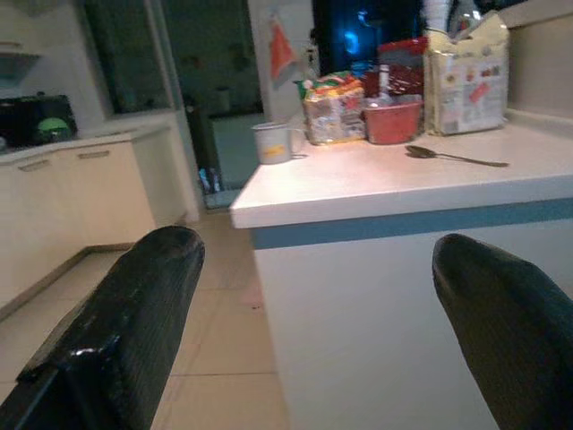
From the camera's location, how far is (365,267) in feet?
1.84

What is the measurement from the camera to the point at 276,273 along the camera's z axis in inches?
22.91

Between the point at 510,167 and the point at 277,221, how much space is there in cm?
35.1

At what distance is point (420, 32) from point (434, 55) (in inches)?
9.66

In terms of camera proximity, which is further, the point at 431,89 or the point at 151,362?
the point at 431,89

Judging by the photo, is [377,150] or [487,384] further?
[377,150]

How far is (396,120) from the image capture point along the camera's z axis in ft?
2.51

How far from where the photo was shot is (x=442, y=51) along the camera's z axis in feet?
2.44

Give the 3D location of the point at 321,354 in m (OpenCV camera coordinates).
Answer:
(0.054, 0.244, 0.635)

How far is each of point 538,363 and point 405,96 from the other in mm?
868

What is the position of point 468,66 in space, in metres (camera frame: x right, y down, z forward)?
(0.361, -0.300, 0.738)

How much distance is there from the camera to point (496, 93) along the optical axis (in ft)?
2.48

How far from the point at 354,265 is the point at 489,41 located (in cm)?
55.4

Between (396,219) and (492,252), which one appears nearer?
(492,252)

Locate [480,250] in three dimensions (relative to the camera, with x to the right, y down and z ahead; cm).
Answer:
(4.4, 0.8, 8.4)

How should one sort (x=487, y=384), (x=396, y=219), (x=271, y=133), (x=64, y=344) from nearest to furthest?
(x=64, y=344) → (x=487, y=384) → (x=396, y=219) → (x=271, y=133)

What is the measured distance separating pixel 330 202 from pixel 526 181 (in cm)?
25.8

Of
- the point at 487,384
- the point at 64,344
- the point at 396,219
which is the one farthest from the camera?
the point at 396,219

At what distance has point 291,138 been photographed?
77.5cm

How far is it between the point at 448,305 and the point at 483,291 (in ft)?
0.06

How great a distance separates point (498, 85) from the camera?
749mm

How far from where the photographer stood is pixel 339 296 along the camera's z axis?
0.58m

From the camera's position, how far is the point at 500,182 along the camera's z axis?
48.2cm
